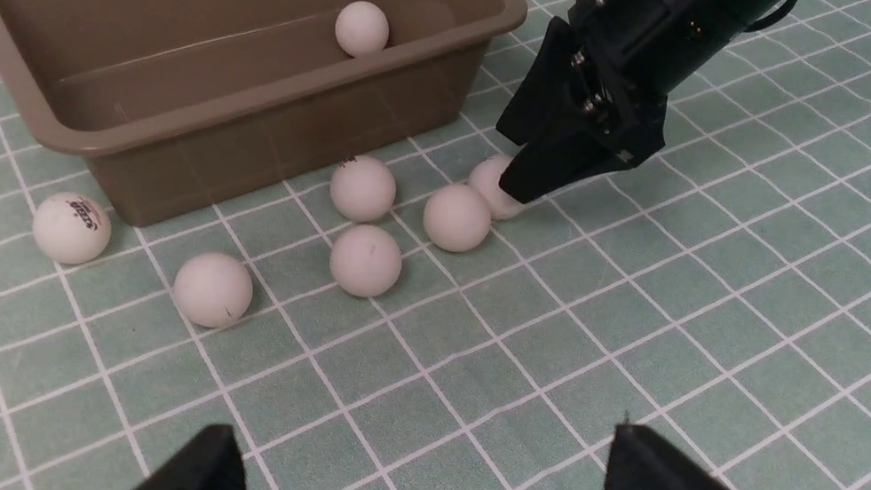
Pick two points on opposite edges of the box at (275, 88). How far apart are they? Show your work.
Actual size ≈ 27.5 cm
Edge pixels: (7, 88), (468, 88)
Apparent size = 468 - 7 = 461 px
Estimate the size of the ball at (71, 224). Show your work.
Actual size ≈ 4.0 cm
Edge pixels: (71, 193), (71, 264)
Apparent size = 264 - 193 = 71 px
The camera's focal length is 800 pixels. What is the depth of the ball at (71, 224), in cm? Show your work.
Depth = focal length * actual size / apparent size = 800 * 4.0 / 71 = 45.1 cm
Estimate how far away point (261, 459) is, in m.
0.382
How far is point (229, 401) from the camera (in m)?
0.403
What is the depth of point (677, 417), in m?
0.418
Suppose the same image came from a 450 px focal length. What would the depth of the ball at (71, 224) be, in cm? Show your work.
Depth = focal length * actual size / apparent size = 450 * 4.0 / 71 = 25.4 cm
